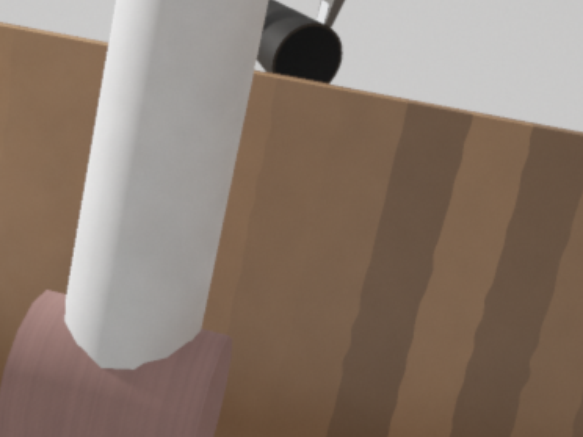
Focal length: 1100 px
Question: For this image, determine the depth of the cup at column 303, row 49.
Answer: roughly 102.5 centimeters

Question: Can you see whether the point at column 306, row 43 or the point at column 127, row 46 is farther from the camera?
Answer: the point at column 306, row 43

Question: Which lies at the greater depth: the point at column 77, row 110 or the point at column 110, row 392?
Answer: the point at column 77, row 110

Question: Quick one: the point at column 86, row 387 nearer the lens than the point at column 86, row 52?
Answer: yes

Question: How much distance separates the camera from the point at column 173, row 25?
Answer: roughly 54.4 centimeters

